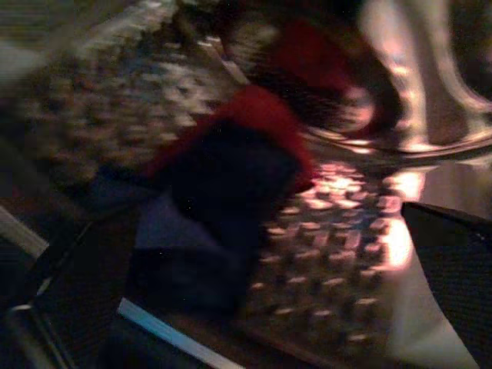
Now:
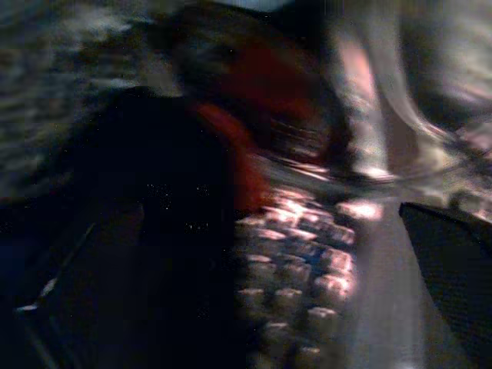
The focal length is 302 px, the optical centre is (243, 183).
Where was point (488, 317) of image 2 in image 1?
on the gripper
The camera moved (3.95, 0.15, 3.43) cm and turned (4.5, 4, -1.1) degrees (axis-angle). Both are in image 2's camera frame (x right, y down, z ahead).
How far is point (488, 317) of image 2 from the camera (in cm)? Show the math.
Match in image 1: it moves with the camera, so can't triangulate
Depth: about 5.7 cm
